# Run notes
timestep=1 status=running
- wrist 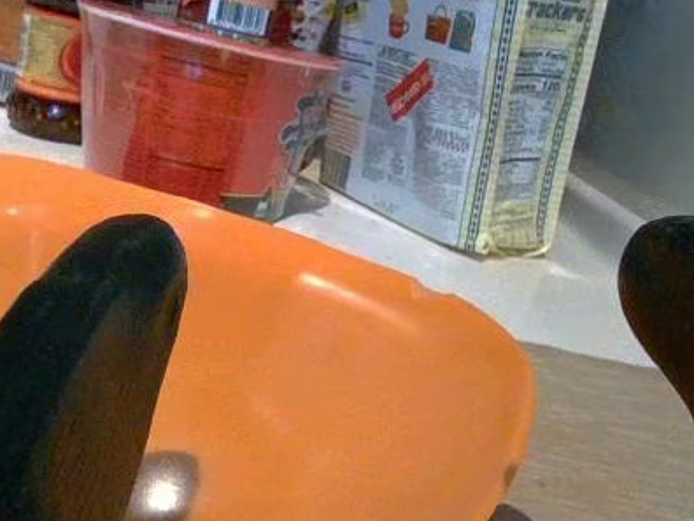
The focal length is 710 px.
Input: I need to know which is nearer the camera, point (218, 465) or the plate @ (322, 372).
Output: point (218, 465)
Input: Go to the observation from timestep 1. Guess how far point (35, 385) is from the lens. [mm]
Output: 63mm
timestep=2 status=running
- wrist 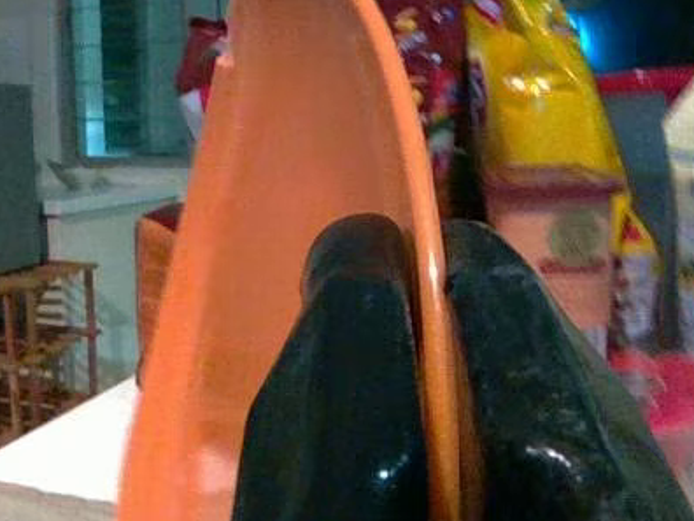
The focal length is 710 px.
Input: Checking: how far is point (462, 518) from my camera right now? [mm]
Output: 66mm
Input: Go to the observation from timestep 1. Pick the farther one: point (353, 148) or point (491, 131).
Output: point (353, 148)
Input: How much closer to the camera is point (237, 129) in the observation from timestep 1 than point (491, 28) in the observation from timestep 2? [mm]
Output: 101mm
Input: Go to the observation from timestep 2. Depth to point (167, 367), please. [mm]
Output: 233mm
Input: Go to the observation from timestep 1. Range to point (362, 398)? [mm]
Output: 192mm
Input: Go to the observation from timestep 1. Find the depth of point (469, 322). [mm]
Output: 233mm
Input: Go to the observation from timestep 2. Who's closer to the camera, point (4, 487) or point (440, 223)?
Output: point (440, 223)
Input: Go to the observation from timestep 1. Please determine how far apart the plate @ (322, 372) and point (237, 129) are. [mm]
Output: 146mm
